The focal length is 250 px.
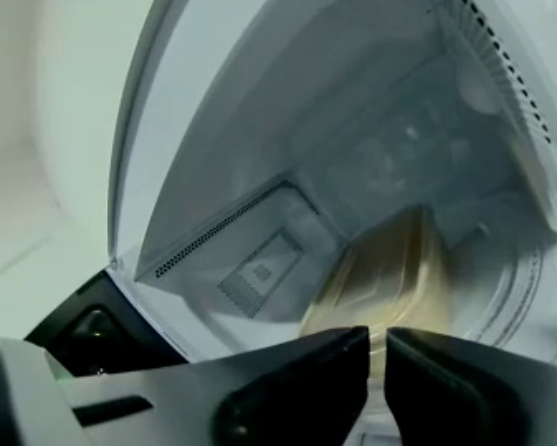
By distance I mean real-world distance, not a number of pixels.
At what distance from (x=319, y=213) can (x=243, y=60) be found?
1.122 feet

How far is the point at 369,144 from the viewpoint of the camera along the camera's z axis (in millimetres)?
302

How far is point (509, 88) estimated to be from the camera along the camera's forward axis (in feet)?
0.149

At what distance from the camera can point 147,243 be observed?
167 millimetres

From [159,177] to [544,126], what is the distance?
12.9cm

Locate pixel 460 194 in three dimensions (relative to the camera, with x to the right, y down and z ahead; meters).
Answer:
(0.213, -0.034, 0.242)

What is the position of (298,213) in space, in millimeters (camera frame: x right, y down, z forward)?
(29, -14, 387)

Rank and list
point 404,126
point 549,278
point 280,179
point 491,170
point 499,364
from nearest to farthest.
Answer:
1. point 499,364
2. point 549,278
3. point 491,170
4. point 404,126
5. point 280,179

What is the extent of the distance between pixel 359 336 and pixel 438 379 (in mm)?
39

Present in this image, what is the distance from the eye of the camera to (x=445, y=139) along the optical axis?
23.4 cm

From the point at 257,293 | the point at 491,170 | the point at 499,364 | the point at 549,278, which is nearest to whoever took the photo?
the point at 499,364

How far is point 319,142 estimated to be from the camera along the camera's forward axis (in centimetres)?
32.8

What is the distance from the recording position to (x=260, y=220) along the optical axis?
34.5 cm

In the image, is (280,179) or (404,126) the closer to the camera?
(404,126)

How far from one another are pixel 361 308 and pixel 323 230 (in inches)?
9.64

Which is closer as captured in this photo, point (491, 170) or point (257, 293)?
point (491, 170)

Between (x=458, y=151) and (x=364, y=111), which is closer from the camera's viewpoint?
(x=458, y=151)

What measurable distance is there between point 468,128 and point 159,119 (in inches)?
11.23

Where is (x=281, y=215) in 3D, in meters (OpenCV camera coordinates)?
(0.004, -0.011, 0.377)

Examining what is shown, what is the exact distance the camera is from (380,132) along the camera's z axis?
0.284 meters

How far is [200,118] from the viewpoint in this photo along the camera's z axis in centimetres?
7.5

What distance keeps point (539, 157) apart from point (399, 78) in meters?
0.222

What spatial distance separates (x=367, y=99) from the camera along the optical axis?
0.846 ft
